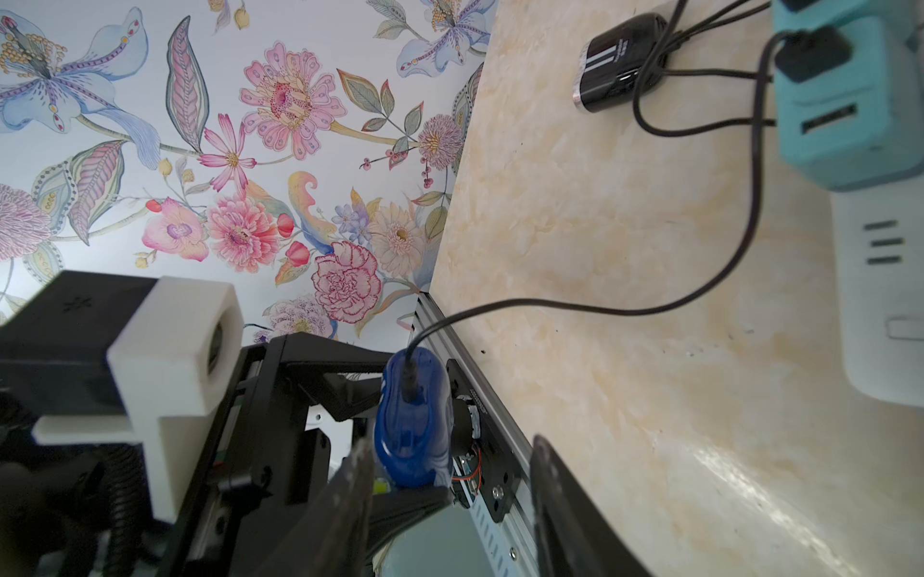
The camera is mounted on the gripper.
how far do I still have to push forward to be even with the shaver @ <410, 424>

2.8 cm

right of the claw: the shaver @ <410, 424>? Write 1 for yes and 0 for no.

0

